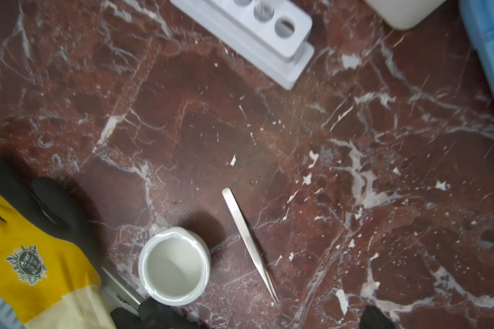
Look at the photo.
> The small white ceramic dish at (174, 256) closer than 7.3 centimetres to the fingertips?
No.
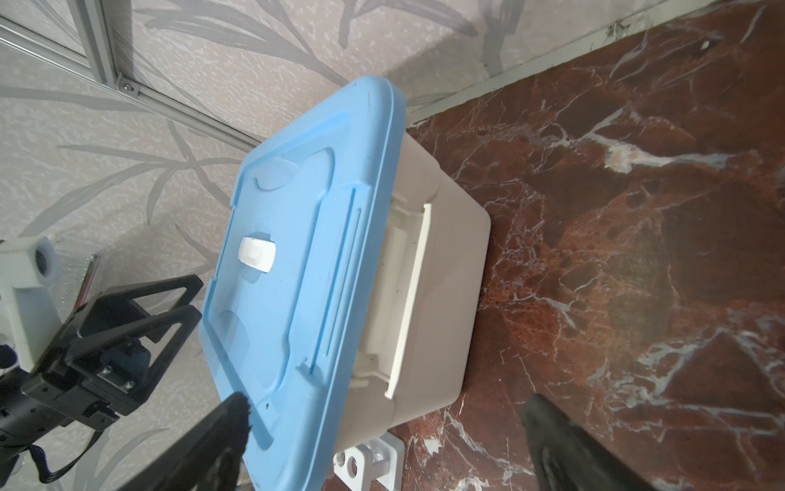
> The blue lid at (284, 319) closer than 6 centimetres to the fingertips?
No.
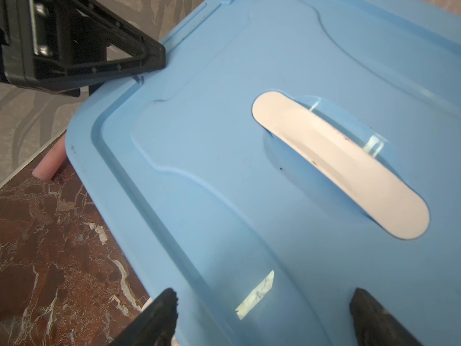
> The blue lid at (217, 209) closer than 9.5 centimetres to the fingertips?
Yes.
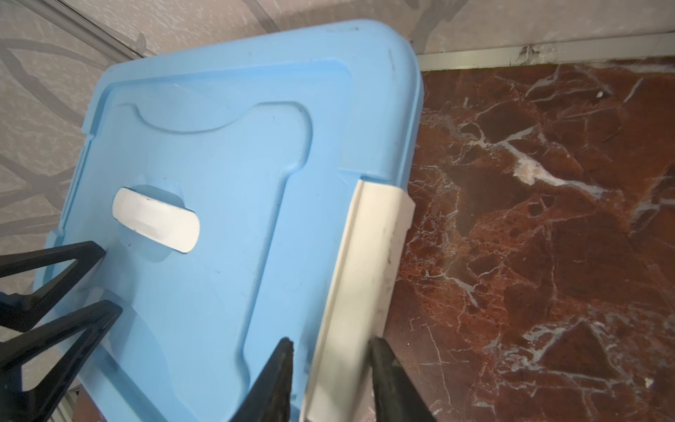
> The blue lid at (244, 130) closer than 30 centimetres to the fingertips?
Yes.
